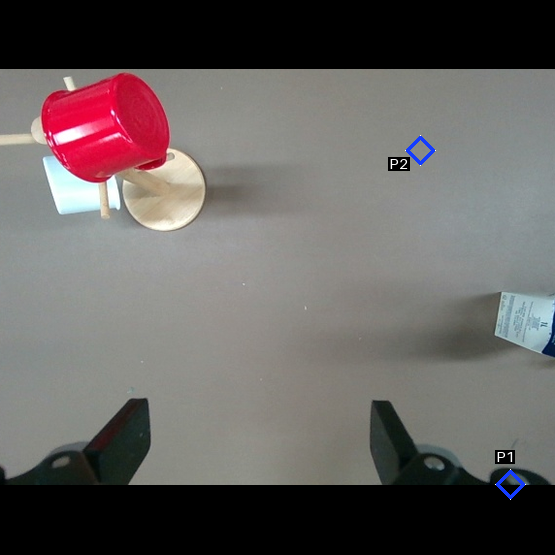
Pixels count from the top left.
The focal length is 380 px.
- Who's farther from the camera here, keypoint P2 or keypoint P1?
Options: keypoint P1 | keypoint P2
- keypoint P2
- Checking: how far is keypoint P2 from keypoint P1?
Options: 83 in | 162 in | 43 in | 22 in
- 22 in
